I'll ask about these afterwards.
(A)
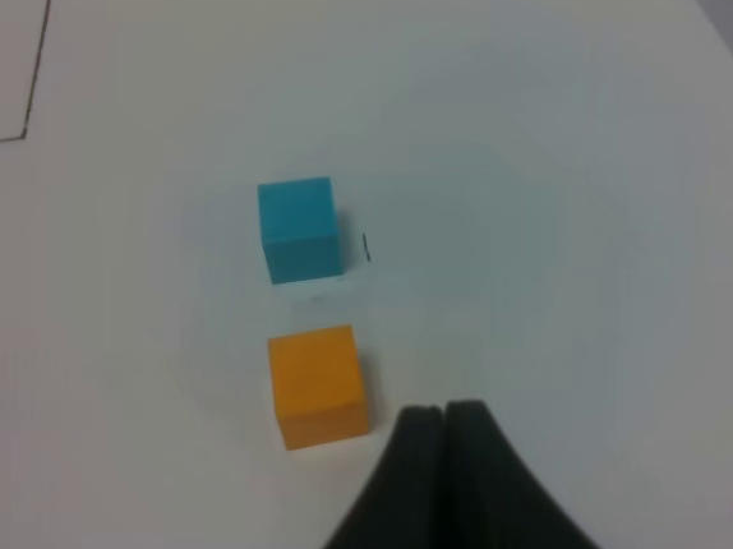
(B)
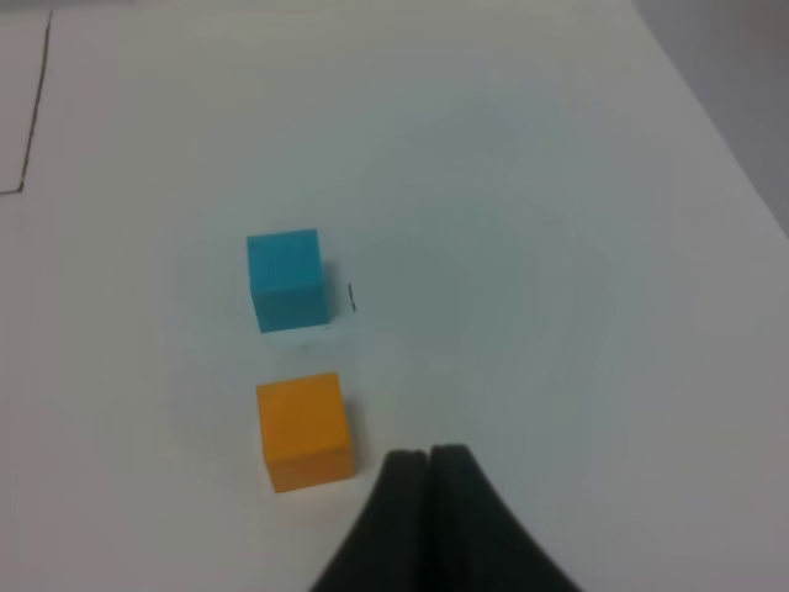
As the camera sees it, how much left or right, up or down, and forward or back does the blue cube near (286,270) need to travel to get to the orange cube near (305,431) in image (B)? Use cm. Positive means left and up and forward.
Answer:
(-1.7, -7.8, -5.7)
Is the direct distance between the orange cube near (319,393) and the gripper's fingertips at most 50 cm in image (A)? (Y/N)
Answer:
Y
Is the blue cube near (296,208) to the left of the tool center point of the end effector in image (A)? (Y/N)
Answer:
Y
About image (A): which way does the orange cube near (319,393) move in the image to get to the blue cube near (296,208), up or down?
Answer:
up
